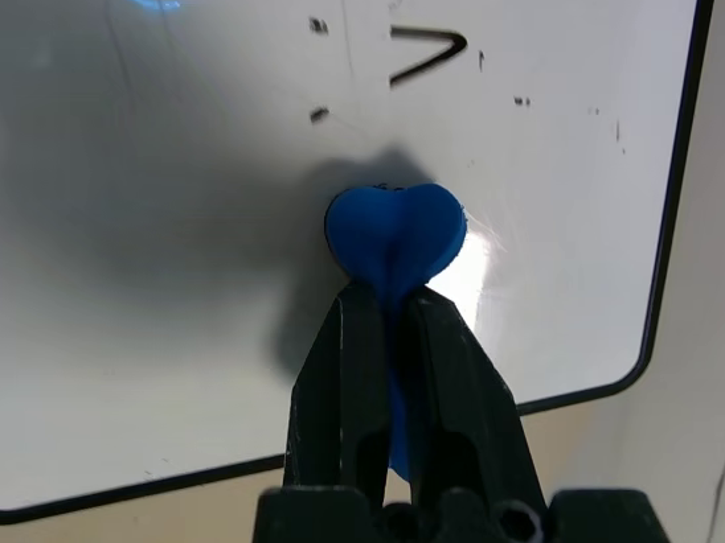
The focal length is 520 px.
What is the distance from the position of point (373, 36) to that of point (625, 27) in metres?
0.065

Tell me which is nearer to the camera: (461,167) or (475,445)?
(475,445)

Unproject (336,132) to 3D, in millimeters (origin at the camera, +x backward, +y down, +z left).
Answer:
(-120, -32, 6)

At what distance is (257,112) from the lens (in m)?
0.114

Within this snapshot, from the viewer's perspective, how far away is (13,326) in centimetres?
11.7

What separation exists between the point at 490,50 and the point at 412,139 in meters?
0.027

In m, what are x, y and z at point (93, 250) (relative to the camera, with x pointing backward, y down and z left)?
(-0.116, -0.005, 0.061)

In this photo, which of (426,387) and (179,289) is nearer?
(426,387)

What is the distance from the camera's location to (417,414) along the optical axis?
0.095 metres

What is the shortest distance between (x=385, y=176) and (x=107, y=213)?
65 millimetres

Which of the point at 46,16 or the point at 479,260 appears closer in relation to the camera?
the point at 46,16

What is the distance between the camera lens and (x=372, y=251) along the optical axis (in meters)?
0.119

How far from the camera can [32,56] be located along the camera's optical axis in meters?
0.101

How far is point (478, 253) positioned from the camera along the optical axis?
0.469 ft

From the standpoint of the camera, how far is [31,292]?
11.5cm

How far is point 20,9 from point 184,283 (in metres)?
0.065

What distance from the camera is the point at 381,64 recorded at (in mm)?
117

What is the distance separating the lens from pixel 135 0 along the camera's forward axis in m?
0.102

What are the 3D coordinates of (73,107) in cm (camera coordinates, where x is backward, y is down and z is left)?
(-10.6, -3.4, 6.1)

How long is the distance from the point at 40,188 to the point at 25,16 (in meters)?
0.034
